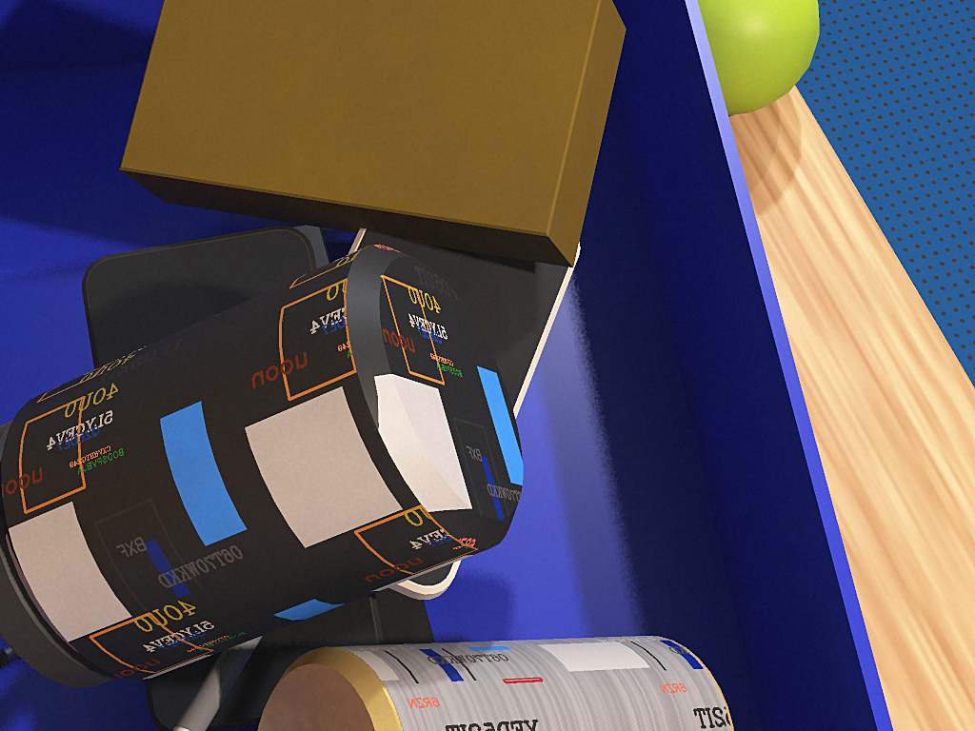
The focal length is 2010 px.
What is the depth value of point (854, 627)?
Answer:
56.1 cm.
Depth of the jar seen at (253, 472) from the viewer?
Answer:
49.7 cm.
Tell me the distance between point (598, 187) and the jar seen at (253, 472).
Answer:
32.6 cm.
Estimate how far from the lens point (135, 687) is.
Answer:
66.3 cm.
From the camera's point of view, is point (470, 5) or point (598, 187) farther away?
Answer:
Point (598, 187).
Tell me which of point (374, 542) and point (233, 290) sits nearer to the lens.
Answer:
Point (374, 542).
